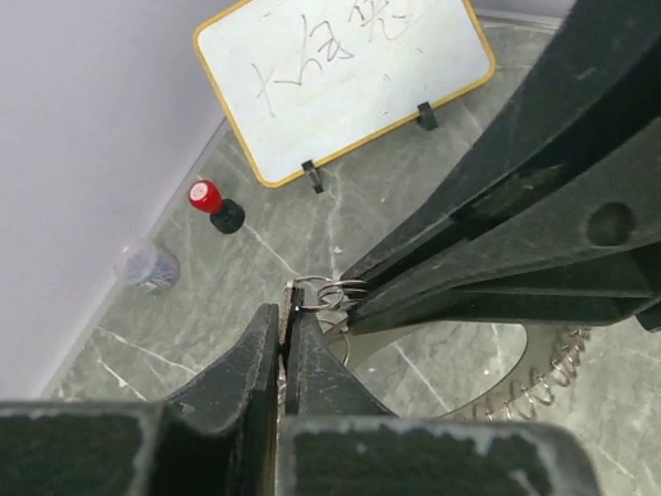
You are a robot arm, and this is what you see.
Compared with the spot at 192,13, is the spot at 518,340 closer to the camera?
yes

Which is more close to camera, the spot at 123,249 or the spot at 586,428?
the spot at 586,428

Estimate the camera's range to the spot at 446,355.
47.8 centimeters

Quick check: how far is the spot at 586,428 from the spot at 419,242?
37.2 centimeters

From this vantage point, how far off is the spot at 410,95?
57.4 centimeters

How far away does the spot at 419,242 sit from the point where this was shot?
13.2 centimeters

